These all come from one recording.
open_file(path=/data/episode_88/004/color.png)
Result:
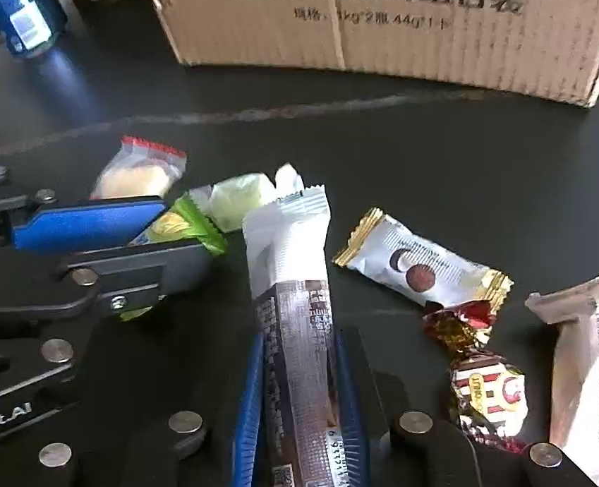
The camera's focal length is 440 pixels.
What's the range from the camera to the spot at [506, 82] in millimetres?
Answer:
178
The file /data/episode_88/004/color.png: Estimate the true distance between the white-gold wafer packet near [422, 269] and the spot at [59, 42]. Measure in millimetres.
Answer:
355
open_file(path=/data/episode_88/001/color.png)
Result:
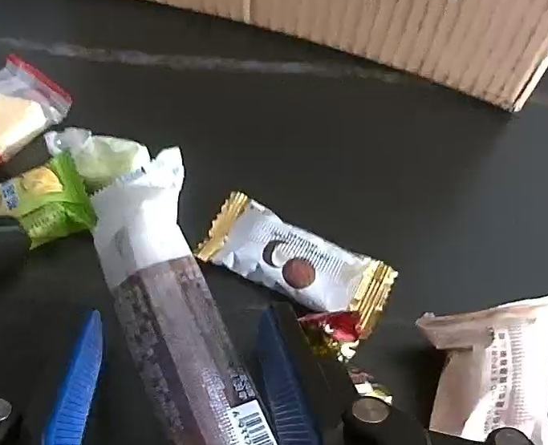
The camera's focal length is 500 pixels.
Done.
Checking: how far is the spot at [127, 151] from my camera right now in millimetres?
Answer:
154
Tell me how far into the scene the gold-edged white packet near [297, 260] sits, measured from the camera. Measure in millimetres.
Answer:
143
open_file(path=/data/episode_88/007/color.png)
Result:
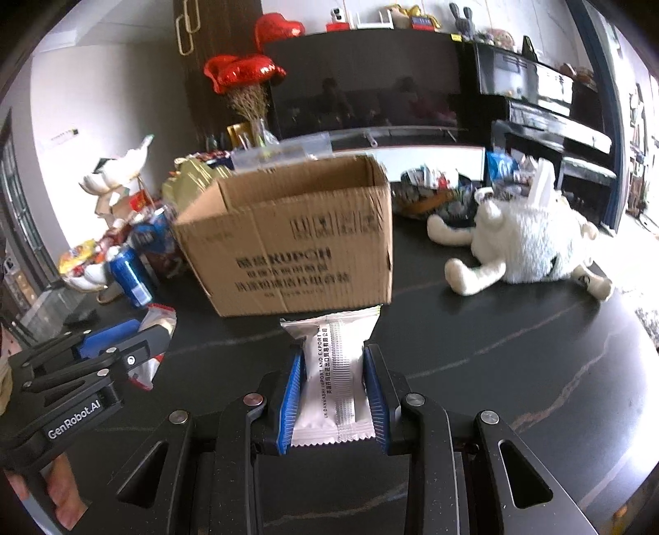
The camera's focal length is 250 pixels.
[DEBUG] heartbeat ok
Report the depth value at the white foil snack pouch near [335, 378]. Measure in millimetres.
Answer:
110
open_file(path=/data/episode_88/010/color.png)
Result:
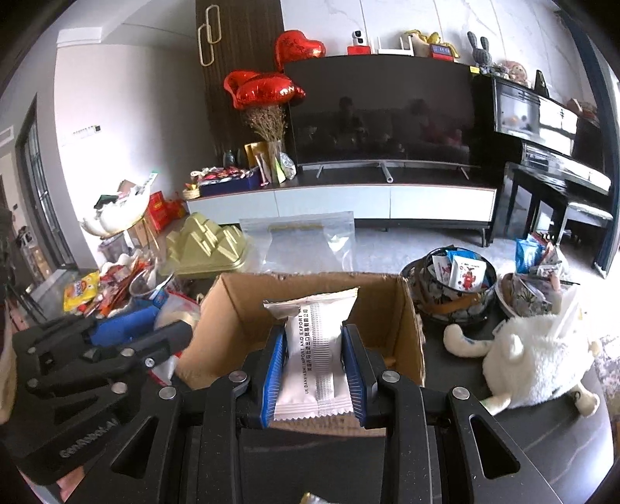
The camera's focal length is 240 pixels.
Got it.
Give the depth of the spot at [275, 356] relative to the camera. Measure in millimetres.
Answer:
93
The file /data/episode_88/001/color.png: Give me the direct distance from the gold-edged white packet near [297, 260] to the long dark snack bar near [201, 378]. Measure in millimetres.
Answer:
45
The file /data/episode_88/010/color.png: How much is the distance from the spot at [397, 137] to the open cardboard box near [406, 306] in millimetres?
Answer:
1386
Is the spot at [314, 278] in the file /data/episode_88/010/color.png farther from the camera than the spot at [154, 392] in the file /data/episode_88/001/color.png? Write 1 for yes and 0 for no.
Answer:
1
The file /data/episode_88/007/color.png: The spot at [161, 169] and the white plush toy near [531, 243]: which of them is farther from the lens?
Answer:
spot at [161, 169]
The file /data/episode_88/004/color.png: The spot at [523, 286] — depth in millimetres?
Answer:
136
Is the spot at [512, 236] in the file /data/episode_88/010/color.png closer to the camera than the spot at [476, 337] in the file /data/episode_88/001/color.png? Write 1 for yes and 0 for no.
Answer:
0
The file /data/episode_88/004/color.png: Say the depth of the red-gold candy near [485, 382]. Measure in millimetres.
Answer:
106
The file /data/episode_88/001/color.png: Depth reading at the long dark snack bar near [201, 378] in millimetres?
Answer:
116
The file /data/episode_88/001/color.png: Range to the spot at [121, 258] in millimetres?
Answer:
133
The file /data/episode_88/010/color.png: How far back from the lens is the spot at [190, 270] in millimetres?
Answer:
422
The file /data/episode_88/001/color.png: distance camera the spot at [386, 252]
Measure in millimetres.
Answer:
160
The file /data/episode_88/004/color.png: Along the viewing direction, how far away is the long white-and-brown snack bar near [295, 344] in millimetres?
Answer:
116
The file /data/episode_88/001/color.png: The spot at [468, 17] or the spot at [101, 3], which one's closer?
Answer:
spot at [468, 17]
